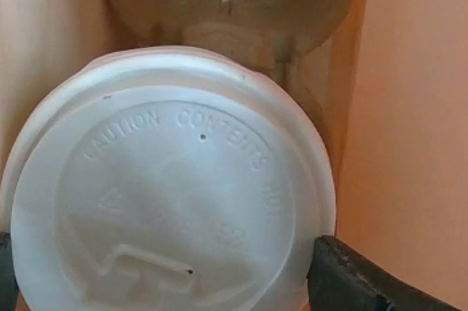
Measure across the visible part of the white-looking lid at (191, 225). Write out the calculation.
Physical size ≈ 7.4 cm
Edges: (13, 147), (305, 276)
Size in the image = √((305 − 13)² + (276 − 147)²) = 319 px
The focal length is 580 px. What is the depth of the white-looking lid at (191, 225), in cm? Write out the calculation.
Distance from the camera = focal length × physical size / size in the image = 580 × 7.4 / 319 = 13.5 cm
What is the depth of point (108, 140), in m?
0.126
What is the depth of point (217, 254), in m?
0.137
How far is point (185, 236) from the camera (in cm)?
13.5
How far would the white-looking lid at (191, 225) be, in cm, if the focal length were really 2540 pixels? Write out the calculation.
Distance from the camera = focal length × physical size / size in the image = 2540 × 7.4 / 319 = 58.9 cm
